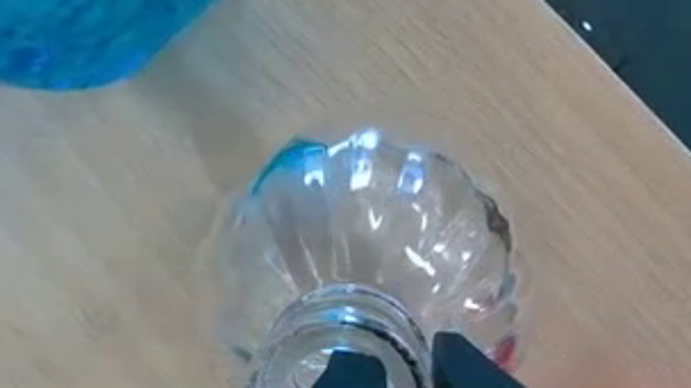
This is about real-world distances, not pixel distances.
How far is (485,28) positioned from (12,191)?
129 millimetres

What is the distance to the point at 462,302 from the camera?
14.1cm

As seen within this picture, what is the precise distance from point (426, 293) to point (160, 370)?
8.5cm

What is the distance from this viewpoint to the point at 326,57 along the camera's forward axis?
193mm

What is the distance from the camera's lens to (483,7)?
0.194 meters

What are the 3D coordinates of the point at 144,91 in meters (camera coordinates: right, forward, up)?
(-0.052, 0.191, 0.026)

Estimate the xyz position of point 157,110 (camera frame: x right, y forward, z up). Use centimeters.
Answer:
(-4.8, 19.1, 2.1)

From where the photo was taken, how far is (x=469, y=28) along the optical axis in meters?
0.194

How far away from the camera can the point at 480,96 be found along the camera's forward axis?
19.4cm

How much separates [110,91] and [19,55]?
78mm

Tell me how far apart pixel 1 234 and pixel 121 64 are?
6.3 cm

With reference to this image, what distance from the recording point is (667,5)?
1.189 meters

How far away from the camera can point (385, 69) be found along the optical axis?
19.3cm

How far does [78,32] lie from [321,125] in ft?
0.269

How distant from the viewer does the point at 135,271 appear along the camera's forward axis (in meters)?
0.189

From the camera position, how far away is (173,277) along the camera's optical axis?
0.189 metres

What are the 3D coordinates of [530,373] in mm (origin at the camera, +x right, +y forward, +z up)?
(48, 191, -47)
